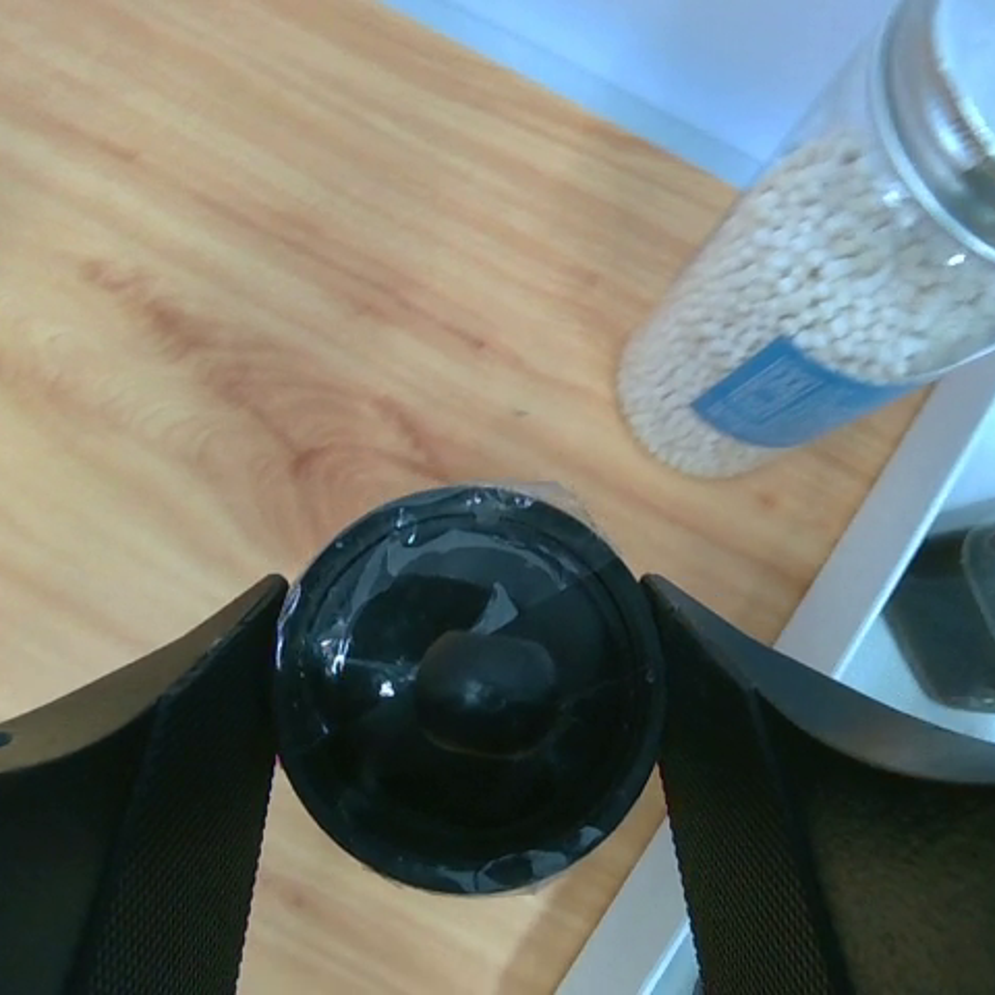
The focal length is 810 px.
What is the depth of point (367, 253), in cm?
25.3
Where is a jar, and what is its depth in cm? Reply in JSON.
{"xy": [954, 195], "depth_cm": 11.6}
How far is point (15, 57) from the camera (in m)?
0.251
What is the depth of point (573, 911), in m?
0.070
